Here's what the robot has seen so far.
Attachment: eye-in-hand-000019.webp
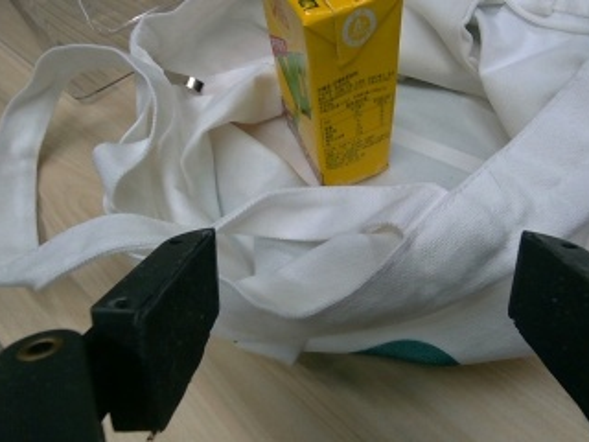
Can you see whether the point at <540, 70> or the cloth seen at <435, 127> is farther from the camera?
the cloth seen at <435, 127>
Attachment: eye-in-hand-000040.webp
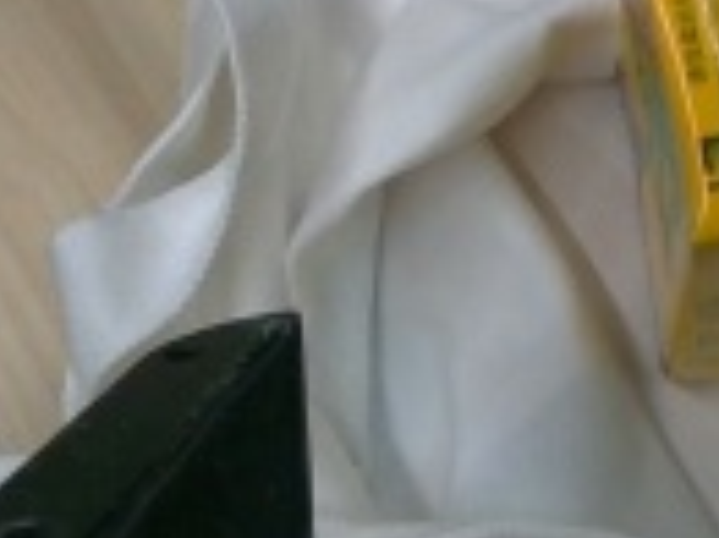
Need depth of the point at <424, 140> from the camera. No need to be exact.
about 9 inches
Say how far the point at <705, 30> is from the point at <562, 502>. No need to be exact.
about 4 inches
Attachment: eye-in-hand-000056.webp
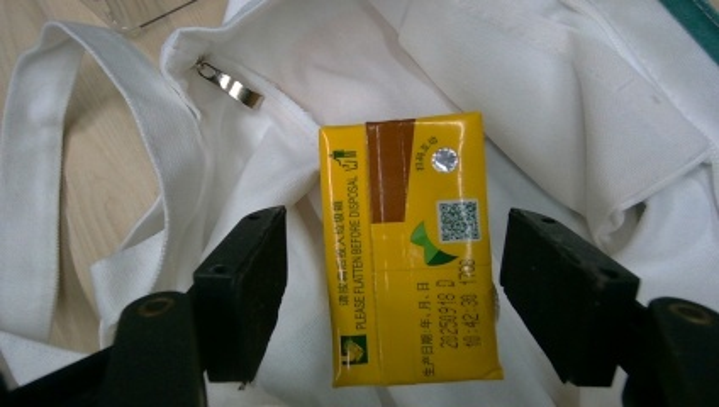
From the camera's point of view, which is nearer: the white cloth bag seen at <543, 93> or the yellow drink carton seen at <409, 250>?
the yellow drink carton
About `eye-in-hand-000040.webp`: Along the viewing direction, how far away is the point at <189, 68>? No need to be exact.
about 10 inches
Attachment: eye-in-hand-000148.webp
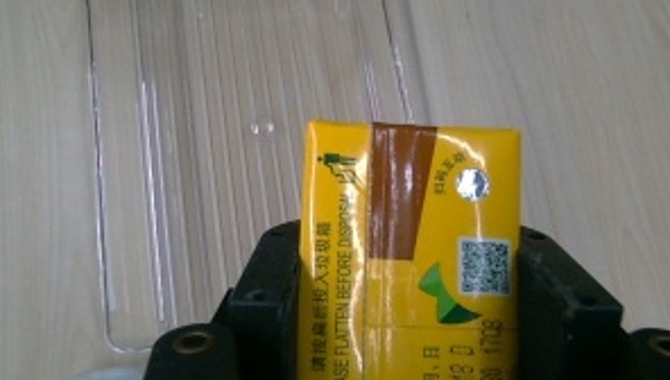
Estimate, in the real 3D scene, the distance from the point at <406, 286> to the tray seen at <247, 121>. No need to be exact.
about 11 inches
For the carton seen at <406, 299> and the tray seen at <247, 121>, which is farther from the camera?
the tray
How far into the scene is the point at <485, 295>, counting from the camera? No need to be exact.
about 3 inches
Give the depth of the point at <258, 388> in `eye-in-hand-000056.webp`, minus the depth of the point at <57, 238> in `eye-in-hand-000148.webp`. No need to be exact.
-6 inches
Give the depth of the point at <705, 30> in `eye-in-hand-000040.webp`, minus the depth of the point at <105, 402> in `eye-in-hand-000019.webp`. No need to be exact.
3 inches
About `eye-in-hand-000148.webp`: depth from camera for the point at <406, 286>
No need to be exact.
about 3 inches
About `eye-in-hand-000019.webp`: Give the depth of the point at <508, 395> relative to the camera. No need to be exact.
about 6 inches
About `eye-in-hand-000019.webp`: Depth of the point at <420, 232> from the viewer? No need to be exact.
about 5 inches
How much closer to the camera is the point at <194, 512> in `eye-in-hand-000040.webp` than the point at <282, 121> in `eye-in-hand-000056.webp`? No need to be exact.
4 inches
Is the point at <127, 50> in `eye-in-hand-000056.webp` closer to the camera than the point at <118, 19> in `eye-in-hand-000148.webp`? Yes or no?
yes
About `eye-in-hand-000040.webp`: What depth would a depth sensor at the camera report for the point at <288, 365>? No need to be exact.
about 4 inches
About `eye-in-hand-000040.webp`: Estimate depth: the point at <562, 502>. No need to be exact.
about 8 inches
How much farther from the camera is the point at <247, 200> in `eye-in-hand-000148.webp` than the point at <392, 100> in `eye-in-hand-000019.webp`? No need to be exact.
5 inches
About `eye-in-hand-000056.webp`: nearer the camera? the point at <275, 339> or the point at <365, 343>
the point at <365, 343>
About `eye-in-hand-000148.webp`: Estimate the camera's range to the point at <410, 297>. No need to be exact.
about 3 inches
